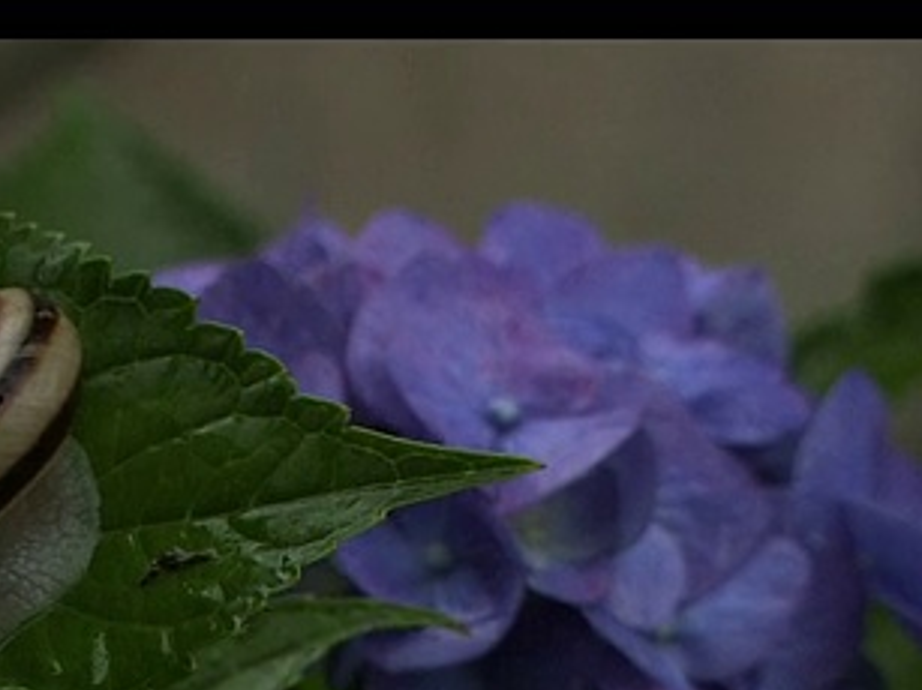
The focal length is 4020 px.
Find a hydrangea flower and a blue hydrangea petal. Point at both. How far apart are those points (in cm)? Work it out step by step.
Hydrangea flower: at (608, 535), depth ≈ 56.5 cm
Blue hydrangea petal: at (701, 502), depth ≈ 57.7 cm
Difference across the image ≈ 1.5 cm
Depth difference = 57.7 − 56.5 = 1.2 cm
Straight-line distance = √(difference across the image² + depth difference²) = √(1.5² + 1.2²) = 1.9 cm
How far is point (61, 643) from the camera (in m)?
0.47
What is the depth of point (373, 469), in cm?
45.8
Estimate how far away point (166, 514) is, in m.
0.47
